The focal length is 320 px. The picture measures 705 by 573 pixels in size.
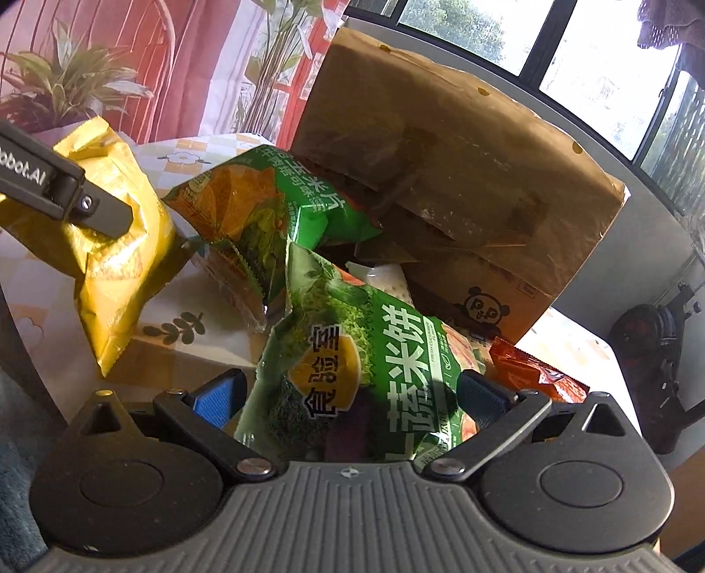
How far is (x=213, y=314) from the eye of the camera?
232 millimetres

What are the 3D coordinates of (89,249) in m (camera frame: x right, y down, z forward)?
(-0.123, -0.020, 0.119)

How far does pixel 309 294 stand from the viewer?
138 millimetres

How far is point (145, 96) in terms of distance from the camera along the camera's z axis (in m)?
0.401

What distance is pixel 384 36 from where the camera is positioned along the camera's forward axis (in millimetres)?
1193

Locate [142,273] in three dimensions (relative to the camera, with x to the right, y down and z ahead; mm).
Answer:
(-115, -10, 157)

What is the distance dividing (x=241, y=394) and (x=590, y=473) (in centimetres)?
11.5

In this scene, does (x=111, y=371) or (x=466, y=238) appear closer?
(x=111, y=371)

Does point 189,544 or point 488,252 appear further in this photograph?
point 488,252

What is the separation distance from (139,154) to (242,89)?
12.72 inches

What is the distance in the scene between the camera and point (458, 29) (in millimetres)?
1168

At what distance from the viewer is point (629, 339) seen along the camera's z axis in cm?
121.2

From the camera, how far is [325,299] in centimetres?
13.4

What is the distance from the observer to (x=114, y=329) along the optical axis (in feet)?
0.463

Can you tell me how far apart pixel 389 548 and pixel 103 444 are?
6.2 cm

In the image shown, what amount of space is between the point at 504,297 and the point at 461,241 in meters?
0.068

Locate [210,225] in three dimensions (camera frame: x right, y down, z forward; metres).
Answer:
(-0.088, -0.042, 0.193)

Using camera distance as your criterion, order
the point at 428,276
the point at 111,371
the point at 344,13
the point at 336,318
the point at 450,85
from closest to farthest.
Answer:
the point at 336,318 → the point at 111,371 → the point at 450,85 → the point at 428,276 → the point at 344,13

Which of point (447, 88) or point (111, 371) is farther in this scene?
point (447, 88)

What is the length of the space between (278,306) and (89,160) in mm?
134

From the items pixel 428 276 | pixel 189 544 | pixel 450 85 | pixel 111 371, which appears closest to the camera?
pixel 189 544

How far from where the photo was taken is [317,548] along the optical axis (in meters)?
0.037

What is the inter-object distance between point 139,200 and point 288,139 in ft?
2.670
